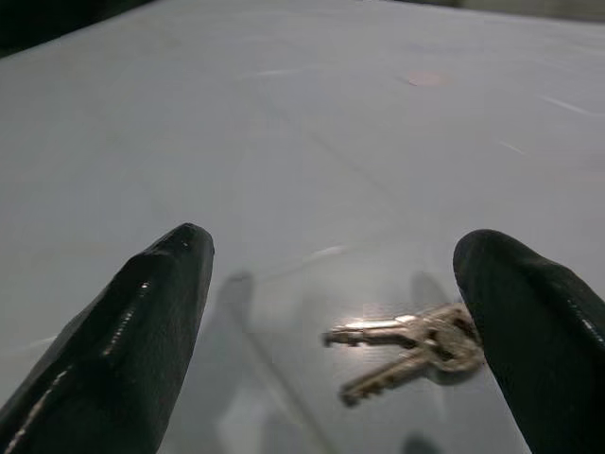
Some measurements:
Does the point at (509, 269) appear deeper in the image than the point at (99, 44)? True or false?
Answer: False.
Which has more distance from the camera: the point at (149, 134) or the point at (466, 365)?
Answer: The point at (149, 134).
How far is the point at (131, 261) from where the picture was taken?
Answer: 2.9 in.
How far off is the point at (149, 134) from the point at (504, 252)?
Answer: 8.6 in.
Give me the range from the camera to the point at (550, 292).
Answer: 2.7 in.
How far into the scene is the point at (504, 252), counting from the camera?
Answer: 3.2 in.
